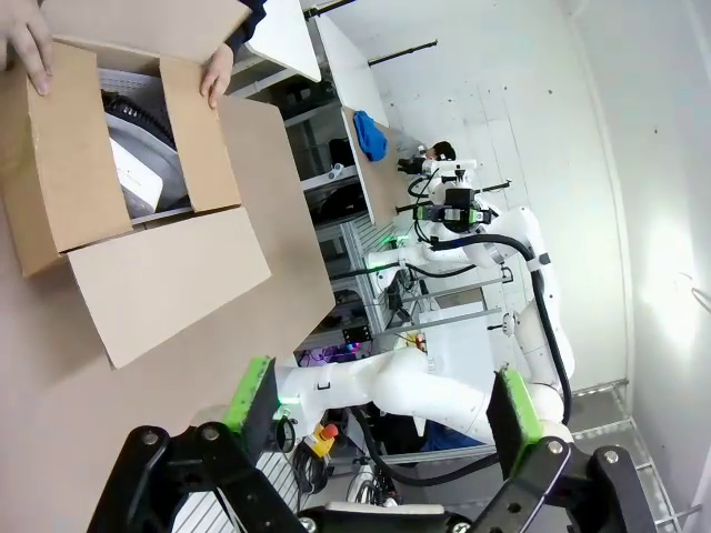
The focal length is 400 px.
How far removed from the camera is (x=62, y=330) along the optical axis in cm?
38.3

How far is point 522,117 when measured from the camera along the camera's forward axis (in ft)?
13.823

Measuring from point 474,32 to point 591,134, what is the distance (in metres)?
1.857

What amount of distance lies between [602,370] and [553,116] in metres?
3.557

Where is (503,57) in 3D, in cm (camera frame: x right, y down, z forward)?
(165.0, -271.1, 399.3)

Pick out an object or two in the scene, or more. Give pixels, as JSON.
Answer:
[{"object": "box", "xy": [168, 278]}]

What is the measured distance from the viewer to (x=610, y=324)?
15.579ft

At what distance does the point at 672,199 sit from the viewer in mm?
2962

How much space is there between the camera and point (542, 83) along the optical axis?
4.021 metres

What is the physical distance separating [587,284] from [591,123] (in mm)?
2051

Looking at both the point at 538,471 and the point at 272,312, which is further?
the point at 272,312

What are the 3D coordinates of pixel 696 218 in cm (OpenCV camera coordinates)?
(292.2, -60.8, 262.8)

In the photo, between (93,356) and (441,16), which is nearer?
(93,356)

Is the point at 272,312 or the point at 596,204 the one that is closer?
the point at 272,312

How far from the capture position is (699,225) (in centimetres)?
260.8

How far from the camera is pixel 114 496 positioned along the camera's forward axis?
6.8cm

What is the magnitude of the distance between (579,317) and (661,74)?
129.54 inches

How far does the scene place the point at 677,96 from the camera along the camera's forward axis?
92.63 inches
